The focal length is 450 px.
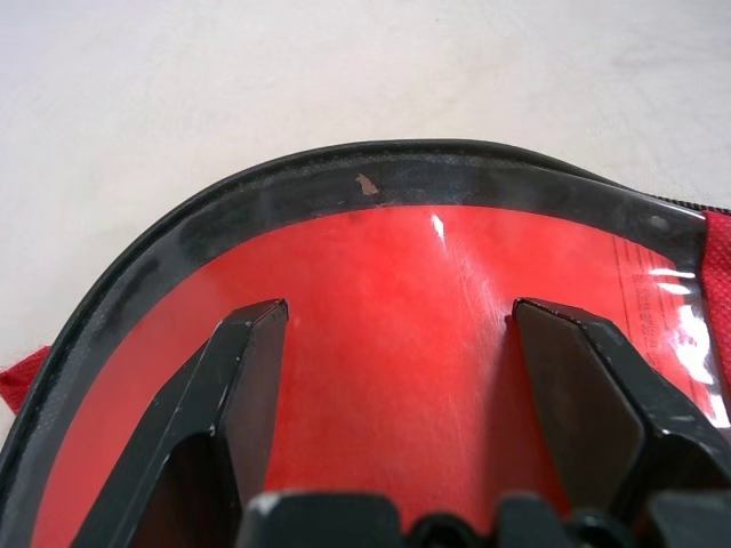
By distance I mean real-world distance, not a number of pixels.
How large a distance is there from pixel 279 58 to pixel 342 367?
0.15 m

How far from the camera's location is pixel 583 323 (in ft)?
0.26

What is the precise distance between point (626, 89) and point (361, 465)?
0.15m

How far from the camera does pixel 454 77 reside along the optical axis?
169mm

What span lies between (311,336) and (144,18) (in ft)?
0.69

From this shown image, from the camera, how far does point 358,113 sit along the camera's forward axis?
165 millimetres

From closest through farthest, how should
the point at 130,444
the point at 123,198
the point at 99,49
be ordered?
the point at 130,444 < the point at 123,198 < the point at 99,49

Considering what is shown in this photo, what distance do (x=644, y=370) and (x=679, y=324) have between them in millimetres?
48

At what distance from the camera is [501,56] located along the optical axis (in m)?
0.17

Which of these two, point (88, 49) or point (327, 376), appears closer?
point (327, 376)

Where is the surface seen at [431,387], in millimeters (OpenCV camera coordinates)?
(15, 24, 100)

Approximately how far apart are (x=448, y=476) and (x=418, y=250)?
55mm

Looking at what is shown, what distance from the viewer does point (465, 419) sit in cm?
9.6

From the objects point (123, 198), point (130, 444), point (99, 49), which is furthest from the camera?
point (99, 49)

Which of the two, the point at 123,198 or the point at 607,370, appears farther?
the point at 123,198

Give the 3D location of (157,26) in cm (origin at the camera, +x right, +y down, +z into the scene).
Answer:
(-10.1, -12.5, 21.8)

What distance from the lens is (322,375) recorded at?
0.10m

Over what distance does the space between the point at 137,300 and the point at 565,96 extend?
0.15 metres

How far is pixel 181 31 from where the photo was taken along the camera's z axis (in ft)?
0.70

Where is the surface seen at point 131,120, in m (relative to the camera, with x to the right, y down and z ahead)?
(-0.093, -0.066, 0.181)

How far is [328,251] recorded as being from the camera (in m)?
0.12

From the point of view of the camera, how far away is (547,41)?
17.3 cm

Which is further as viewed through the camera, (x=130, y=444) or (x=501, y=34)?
(x=501, y=34)
